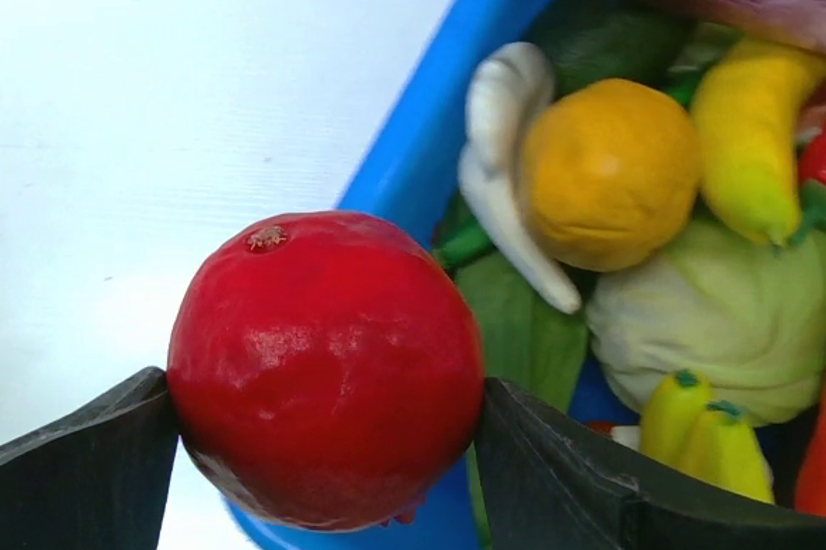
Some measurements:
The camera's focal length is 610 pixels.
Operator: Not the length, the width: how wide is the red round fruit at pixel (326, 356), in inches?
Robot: Looks like 2.6 inches.
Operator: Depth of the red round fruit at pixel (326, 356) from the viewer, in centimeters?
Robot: 11.5 centimeters or so.
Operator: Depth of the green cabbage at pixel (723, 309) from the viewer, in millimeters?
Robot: I'd say 208 millimeters.
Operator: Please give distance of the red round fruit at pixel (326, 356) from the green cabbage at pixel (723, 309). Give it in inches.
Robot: It's about 6.4 inches.
